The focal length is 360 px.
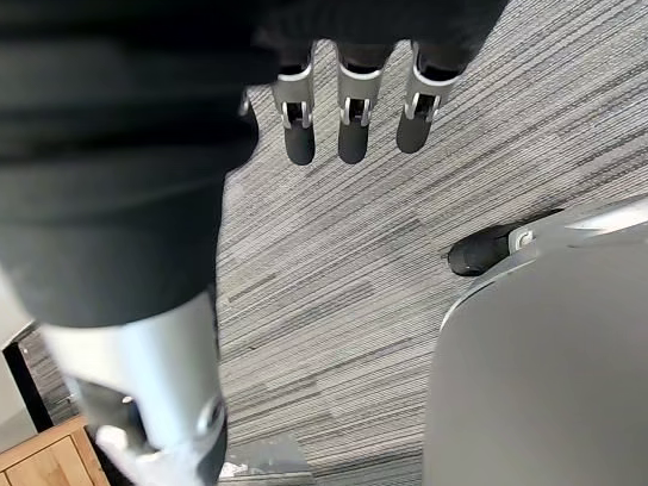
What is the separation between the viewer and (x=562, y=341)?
11.7 cm

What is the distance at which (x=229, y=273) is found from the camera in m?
0.763

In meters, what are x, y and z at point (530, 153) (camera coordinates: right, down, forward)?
(0.292, -0.127, 0.501)

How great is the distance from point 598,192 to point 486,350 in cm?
46.4

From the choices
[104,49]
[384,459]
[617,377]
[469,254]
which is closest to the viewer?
[104,49]

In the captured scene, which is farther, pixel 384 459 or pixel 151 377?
pixel 384 459

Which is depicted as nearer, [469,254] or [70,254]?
[70,254]

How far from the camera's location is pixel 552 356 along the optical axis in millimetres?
115

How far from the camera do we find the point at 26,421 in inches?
40.59

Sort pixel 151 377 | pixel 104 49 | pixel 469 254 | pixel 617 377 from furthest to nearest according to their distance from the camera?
pixel 469 254
pixel 617 377
pixel 151 377
pixel 104 49

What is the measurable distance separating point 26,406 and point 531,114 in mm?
1426

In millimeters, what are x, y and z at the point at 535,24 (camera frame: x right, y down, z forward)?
(286, -295, 480)

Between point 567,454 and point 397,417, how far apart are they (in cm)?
60.9

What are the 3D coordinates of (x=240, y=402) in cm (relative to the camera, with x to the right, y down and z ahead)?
(-18.6, 35.3, 79.9)

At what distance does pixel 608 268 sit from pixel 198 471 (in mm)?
151

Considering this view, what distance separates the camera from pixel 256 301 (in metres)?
0.741

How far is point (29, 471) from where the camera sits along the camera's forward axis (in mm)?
839

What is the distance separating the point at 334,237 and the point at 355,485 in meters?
0.486

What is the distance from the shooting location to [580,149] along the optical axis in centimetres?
47.5

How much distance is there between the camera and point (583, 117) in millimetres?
471

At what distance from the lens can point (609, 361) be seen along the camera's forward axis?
0.331 feet

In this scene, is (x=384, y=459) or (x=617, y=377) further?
(x=384, y=459)

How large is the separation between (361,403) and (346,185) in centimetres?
40.3
